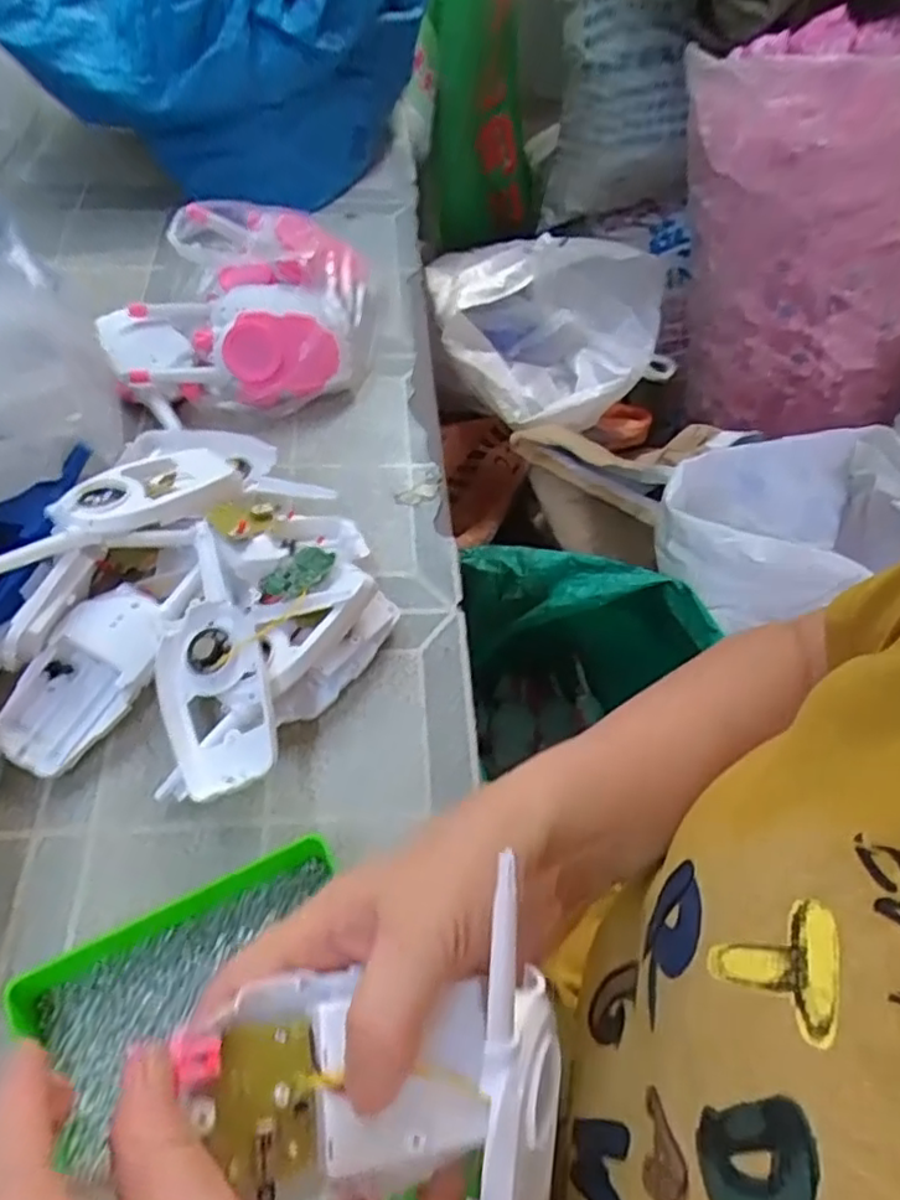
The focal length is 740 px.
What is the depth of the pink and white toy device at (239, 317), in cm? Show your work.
Edge pixels: (96, 320), (363, 320)
True size ~ 21.6 cm
Size in pixels = 363 - 96 = 267 px
Distance = focal length * true size / size in pixels = 740 * 21.6 / 267 = 59.9 cm
